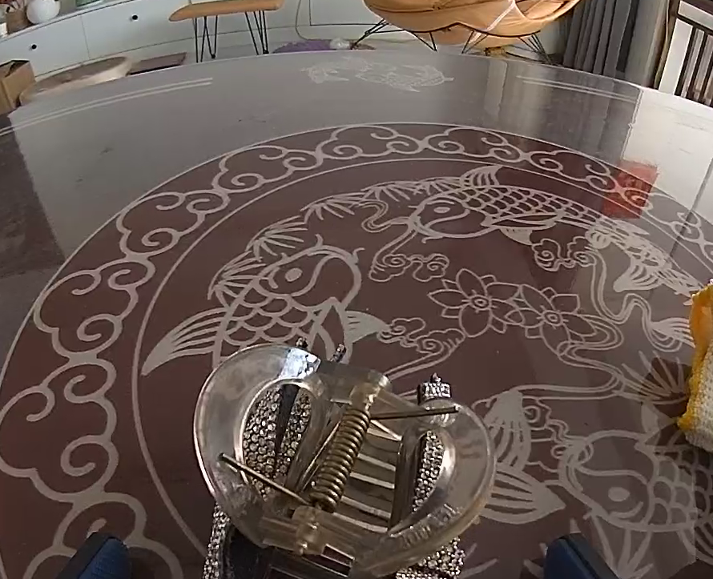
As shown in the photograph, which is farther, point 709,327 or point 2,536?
point 709,327

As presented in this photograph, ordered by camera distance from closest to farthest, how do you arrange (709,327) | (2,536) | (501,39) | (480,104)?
1. (2,536)
2. (709,327)
3. (480,104)
4. (501,39)

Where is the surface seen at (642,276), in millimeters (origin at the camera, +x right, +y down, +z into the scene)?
(118, -11, 181)

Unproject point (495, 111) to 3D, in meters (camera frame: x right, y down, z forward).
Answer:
(0.084, -0.112, 0.282)

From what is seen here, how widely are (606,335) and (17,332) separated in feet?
0.68

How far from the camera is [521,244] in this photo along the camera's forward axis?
0.19m

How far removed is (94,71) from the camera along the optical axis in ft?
6.83

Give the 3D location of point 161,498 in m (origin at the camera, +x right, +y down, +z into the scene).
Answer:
(-0.048, 0.050, 0.106)

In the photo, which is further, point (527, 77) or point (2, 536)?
point (527, 77)

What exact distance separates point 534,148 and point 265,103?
152 millimetres

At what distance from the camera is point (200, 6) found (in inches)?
76.16

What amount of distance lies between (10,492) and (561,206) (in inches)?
9.27

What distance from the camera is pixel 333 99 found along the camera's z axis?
27.8 centimetres

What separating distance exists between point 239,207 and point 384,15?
5.798 feet

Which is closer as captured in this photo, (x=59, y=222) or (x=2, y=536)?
(x=2, y=536)

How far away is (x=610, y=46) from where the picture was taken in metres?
2.08

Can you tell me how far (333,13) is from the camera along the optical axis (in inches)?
92.48

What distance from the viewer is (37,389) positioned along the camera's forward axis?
0.419 ft

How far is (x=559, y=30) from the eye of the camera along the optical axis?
7.694 feet

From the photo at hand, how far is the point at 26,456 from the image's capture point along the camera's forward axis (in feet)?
0.36

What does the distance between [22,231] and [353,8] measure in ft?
8.65

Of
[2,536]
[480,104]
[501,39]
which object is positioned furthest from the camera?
[501,39]

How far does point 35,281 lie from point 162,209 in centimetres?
6.0
